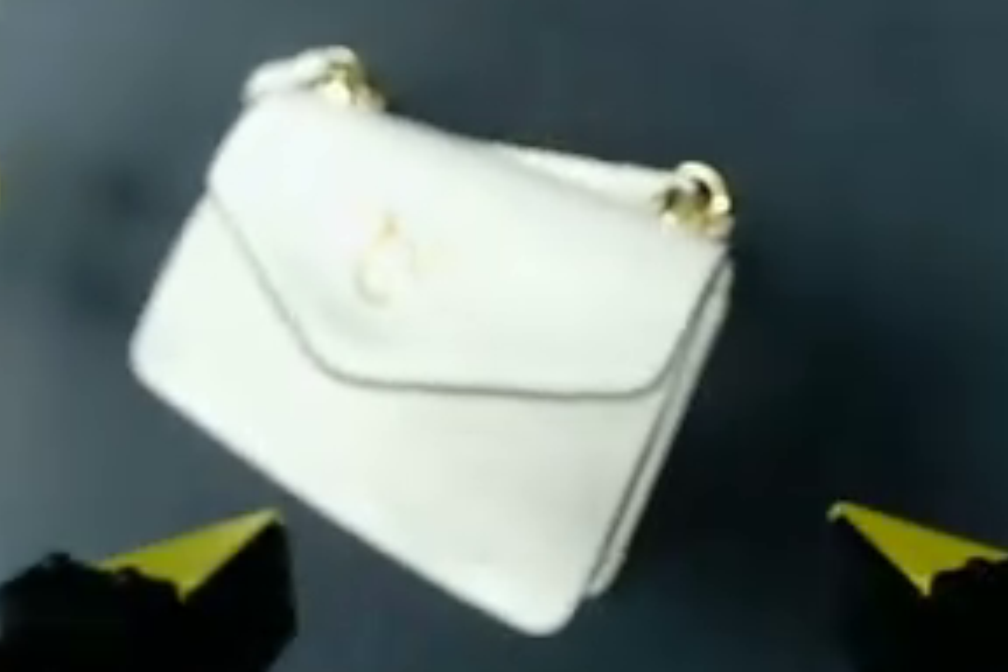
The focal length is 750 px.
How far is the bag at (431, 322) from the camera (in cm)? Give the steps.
Physical size ≈ 13.8 cm
Endpoints: (343, 528), (507, 145)
Apparent size = √((507 - 343)² + (528 - 145)²) = 417 px
Distance = focal length · physical size / apparent size = 750 · 13.8 / 417 = 24.8 cm
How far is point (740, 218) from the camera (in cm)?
26.5
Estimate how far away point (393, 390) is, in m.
0.230
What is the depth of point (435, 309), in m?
0.228
